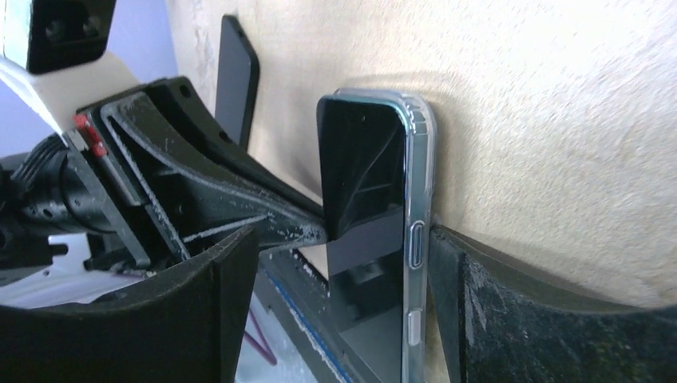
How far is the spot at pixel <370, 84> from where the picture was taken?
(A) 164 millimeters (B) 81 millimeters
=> (A)
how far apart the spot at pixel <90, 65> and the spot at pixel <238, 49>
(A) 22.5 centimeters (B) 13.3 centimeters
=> (B)
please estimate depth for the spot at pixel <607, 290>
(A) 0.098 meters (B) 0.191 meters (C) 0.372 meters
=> (A)
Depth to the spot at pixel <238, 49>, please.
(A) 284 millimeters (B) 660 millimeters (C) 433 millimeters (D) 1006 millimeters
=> (A)
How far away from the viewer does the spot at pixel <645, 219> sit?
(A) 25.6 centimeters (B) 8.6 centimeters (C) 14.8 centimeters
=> (B)
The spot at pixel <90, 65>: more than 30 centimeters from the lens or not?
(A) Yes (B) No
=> (B)
